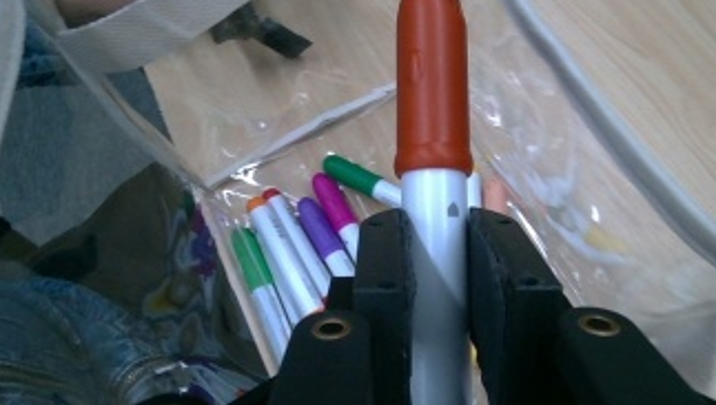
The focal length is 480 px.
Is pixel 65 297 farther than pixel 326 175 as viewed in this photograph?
Yes

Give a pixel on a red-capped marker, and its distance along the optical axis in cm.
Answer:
(435, 71), 11.5 cm

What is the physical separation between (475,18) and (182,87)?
24.3 cm

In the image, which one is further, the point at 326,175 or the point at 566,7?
the point at 566,7

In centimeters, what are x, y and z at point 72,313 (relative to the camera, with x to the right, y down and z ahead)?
(-21.7, 8.5, 38.2)

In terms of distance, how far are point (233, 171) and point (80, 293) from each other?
16.9 cm

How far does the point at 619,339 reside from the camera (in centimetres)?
6.4

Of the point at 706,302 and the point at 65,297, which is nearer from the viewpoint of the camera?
the point at 706,302

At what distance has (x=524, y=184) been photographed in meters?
0.334

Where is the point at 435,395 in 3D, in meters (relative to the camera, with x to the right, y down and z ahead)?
(0.015, 0.037, 0.091)

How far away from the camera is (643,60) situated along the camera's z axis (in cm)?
35.5

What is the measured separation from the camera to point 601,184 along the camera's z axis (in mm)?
326

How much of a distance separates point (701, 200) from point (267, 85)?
0.330m

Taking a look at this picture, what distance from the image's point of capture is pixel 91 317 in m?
0.380

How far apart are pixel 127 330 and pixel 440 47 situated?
34.4 centimetres

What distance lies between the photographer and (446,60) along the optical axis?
0.379ft

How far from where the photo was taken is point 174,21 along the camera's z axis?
222 millimetres

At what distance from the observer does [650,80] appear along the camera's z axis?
0.349m
